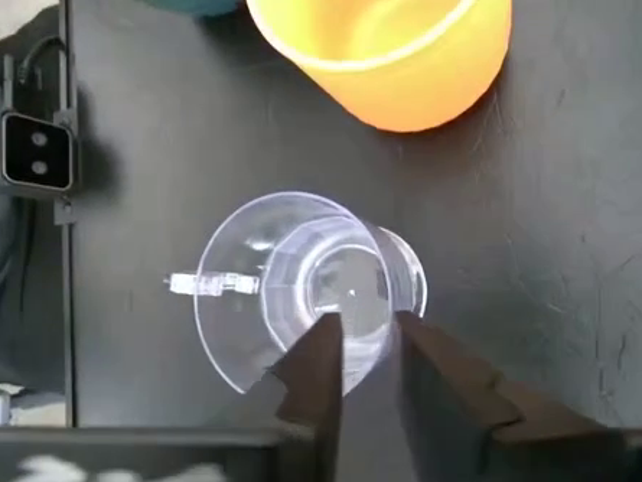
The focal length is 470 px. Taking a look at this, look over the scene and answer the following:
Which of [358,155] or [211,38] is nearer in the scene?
[358,155]

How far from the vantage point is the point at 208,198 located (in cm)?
26.7

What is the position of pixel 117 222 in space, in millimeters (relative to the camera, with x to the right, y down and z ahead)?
(-128, -11, 292)

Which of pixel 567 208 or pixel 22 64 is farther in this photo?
pixel 22 64

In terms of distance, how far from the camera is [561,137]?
19.7cm

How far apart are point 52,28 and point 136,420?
0.277m

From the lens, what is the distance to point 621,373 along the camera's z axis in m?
0.185

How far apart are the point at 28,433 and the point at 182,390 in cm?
25.2

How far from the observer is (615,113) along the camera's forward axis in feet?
0.622

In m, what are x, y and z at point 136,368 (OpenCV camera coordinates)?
(-0.113, 0.078, 0.283)

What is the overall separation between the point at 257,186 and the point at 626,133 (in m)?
0.172

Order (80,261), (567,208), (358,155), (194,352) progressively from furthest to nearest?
(80,261), (194,352), (358,155), (567,208)

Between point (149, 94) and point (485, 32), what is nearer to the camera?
point (485, 32)

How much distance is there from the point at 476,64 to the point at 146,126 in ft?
0.656

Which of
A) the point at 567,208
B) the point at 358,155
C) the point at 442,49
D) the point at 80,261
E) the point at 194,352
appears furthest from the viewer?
the point at 80,261

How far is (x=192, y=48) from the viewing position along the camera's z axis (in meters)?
0.275

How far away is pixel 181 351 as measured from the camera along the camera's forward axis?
0.270 m

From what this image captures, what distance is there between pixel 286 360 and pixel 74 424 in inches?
11.52

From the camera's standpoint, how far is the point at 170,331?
0.897 feet

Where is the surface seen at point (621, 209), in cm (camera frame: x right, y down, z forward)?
(12.2, -1.2, 18.8)

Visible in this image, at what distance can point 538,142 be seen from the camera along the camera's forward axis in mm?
200

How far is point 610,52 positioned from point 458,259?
0.105 meters

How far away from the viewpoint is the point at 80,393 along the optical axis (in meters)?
0.300
